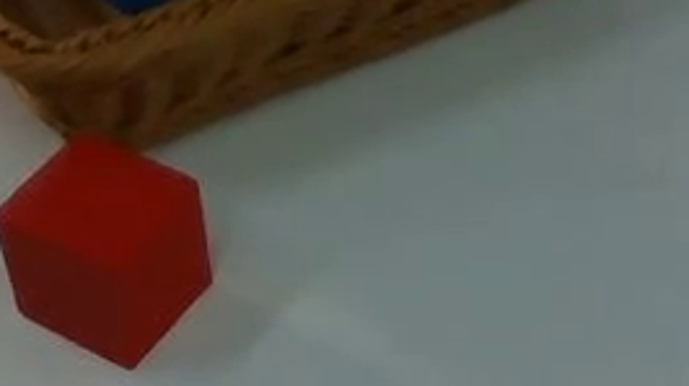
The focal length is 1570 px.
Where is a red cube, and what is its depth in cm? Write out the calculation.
Location: (104, 244)
Edge pixels: (14, 197), (198, 294)
Span in the image = √((198 − 14)² + (294 − 197)²) = 208 px
Real span ≈ 7.0 cm
Distance from the camera = focal length × real span / span in the image = 1570 × 7.0 / 208 = 52.8 cm
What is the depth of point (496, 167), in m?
0.575
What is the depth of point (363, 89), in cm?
60.7
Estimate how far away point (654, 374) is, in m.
0.509
